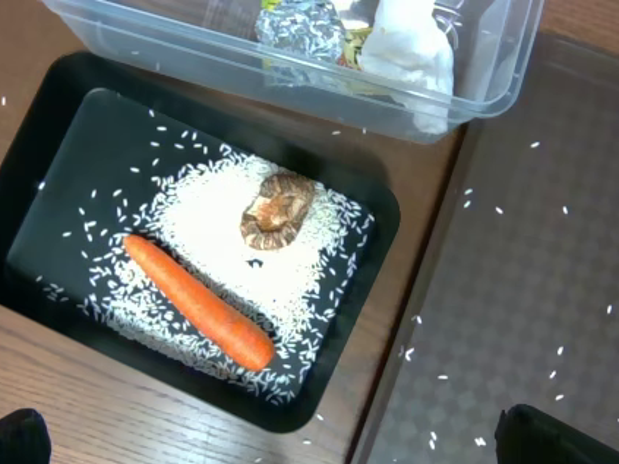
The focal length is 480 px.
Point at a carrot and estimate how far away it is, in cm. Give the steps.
Pixel: (220, 322)
Edges: (124, 240), (268, 362)
Apparent size = √((268 - 124)² + (362 - 240)²) = 189 px
Actual size ≈ 13.8 cm
Distance from the camera = focal length · actual size / apparent size = 480 · 13.8 / 189 = 35.0 cm
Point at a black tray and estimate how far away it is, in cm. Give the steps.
Pixel: (84, 73)
Edges: (7, 157), (356, 316)
Apparent size = √((356 - 7)² + (316 - 157)²) = 384 px
Actual size ≈ 28.3 cm
Distance from the camera = focal length · actual size / apparent size = 480 · 28.3 / 384 = 35.4 cm
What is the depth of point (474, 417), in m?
0.356
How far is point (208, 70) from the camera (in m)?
0.336
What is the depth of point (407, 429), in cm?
35.6
